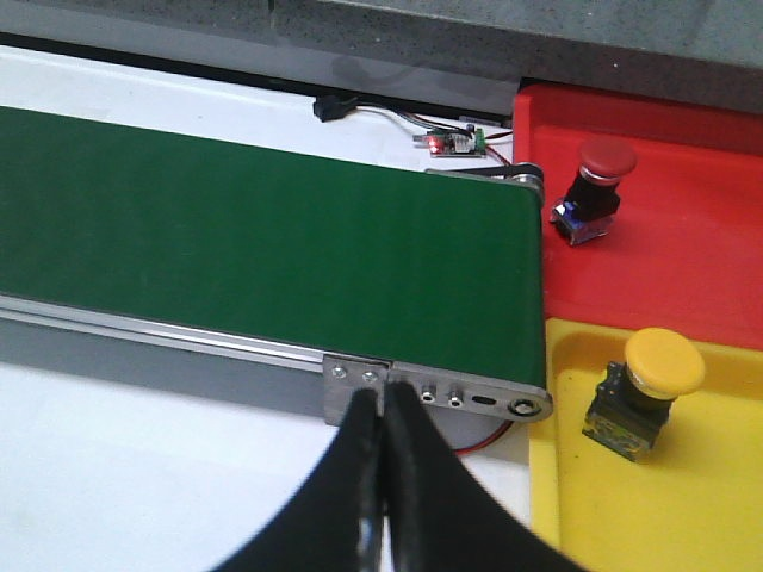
Query: Suppose the yellow button located at (665, 364) gets nudged to the left in the picture; would it end up more centred? Answer in JSON.
Result: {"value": "yes"}
Query: If this photo were cut into a left photo and a right photo, which one, right or left, would the yellow tray located at (682, 509) mostly be missing from? Answer in JSON.
Result: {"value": "left"}
